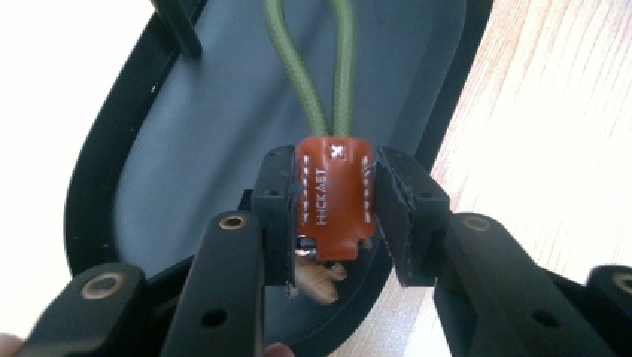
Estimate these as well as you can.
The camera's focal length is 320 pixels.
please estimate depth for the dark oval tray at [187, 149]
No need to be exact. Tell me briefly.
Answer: The dark oval tray at [187, 149] appears at a camera distance of 18 centimetres.
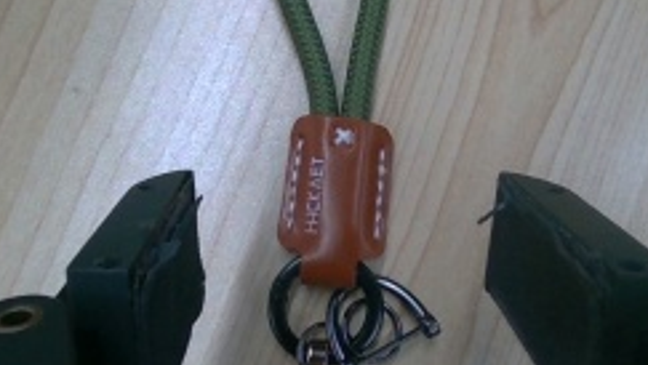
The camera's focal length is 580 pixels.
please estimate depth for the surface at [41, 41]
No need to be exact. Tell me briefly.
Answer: The surface at [41, 41] appears at a camera distance of 15 centimetres.
